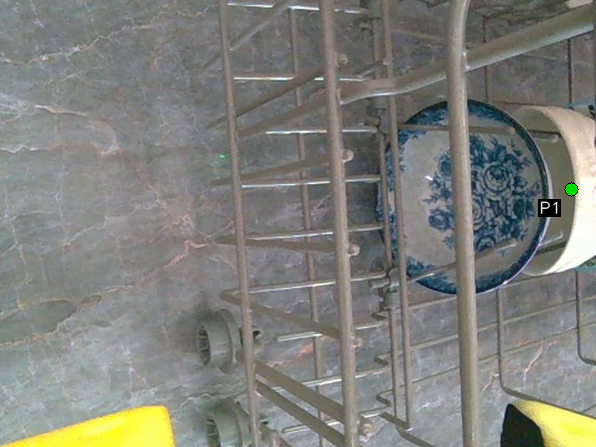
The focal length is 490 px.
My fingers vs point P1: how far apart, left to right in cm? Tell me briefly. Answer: Best guess: 13.3 centimeters to the right.
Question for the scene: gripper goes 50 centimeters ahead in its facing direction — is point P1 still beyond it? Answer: No.
